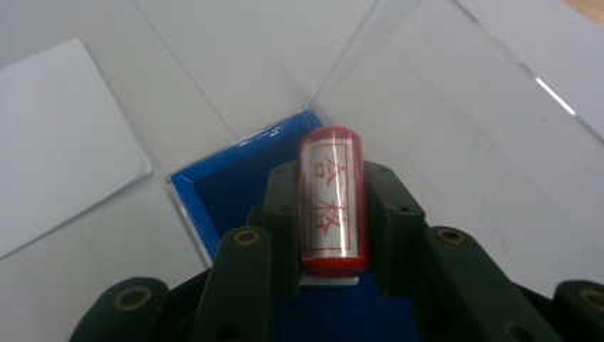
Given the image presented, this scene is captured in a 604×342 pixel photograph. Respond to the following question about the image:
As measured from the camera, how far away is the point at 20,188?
0.155m

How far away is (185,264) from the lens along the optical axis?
151 millimetres

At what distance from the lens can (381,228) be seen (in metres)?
0.079

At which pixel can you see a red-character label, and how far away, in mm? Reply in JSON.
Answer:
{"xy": [332, 198], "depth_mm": 89}

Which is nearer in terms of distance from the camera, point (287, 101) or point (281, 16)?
point (287, 101)

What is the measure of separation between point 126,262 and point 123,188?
0.038 m

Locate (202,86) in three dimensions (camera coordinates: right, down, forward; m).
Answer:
(-0.061, -0.053, 0.193)

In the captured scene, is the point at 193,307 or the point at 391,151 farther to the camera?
the point at 391,151

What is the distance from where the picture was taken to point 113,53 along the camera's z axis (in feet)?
0.644

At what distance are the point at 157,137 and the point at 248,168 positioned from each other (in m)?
0.061

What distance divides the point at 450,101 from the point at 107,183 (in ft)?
0.699

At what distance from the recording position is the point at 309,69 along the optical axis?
0.677ft

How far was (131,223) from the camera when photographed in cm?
15.6

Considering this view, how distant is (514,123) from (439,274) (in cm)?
19.2

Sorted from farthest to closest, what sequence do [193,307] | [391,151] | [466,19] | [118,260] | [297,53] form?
[466,19], [297,53], [391,151], [118,260], [193,307]

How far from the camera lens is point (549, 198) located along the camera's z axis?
0.186m

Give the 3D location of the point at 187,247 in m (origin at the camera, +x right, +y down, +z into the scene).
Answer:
(-0.057, 0.038, 0.154)

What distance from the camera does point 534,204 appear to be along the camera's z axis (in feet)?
0.602
